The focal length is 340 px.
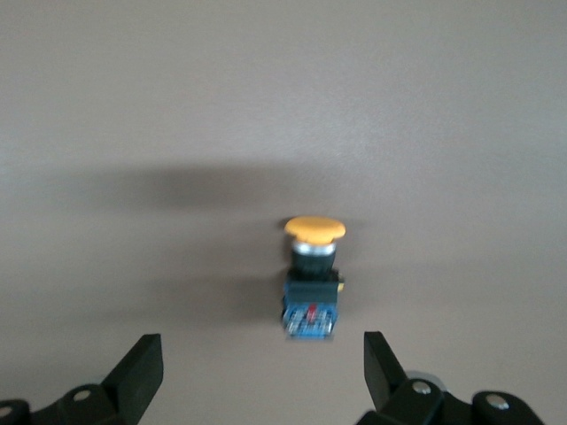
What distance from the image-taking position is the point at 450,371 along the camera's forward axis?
268 millimetres

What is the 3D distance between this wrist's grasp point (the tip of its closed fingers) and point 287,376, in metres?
0.12

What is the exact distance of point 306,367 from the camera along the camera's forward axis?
0.850 feet

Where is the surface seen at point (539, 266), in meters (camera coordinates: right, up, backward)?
(0.194, -0.041, -0.259)

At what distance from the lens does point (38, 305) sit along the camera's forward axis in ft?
0.78

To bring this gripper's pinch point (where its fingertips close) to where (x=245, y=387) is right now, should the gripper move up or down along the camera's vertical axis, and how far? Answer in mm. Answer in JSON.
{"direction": "down", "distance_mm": 72}

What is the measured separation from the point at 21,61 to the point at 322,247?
22.5cm

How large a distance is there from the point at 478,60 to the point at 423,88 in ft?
0.14

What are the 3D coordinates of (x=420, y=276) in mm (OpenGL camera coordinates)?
(100, -47, -254)

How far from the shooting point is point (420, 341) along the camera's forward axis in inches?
10.31

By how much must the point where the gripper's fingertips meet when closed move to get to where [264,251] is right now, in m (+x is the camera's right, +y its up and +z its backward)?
(-0.004, 0.033, -0.080)

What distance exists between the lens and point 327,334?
0.23 meters

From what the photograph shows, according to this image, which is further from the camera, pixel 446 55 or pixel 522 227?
pixel 522 227

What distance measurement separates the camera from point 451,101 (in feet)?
0.78

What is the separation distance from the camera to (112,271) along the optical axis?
0.784 feet

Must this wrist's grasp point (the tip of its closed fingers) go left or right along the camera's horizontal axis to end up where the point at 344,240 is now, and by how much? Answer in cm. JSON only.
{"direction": "right", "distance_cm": 5.3}

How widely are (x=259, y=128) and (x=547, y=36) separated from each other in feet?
0.68

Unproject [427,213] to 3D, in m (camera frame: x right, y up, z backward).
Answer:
(0.102, 0.000, -0.247)

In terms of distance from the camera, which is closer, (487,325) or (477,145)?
(477,145)

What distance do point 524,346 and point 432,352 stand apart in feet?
0.24

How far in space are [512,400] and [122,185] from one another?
23.2 cm

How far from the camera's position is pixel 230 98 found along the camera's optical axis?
0.23 meters

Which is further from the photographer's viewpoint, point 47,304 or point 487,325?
point 487,325

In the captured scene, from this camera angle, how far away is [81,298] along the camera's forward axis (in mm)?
240

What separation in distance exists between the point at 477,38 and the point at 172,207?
23.8 cm
